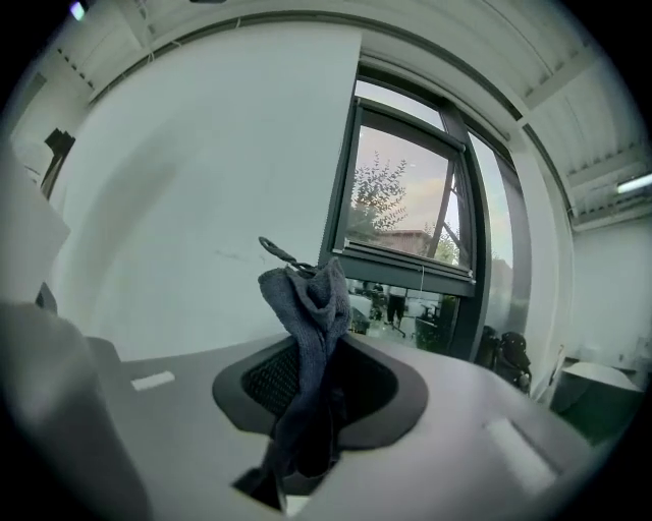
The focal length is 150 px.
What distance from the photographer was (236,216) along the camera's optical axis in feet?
0.687

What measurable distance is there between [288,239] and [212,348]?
203 mm

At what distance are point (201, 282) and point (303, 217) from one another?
18.1 centimetres

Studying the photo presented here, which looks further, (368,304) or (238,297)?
(368,304)

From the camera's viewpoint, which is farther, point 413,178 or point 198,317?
point 413,178

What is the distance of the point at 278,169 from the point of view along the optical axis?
0.223 meters

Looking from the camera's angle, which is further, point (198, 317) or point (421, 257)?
point (421, 257)

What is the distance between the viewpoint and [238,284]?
0.197m

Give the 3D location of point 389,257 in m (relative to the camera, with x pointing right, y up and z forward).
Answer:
(0.235, -0.008, 0.509)

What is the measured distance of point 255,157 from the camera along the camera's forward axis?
22.4 centimetres

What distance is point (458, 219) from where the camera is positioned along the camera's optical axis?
0.652m

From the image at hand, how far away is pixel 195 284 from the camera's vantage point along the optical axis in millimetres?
191

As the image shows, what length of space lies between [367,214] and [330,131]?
39.2 centimetres

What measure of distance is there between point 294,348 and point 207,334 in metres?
0.195

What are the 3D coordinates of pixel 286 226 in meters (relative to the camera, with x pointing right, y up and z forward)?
(-0.051, 0.042, 0.214)

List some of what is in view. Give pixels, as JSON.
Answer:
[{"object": "tall dark-framed window", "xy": [402, 198]}]

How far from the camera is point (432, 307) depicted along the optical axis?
64.4cm

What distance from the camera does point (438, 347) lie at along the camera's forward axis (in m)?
0.626
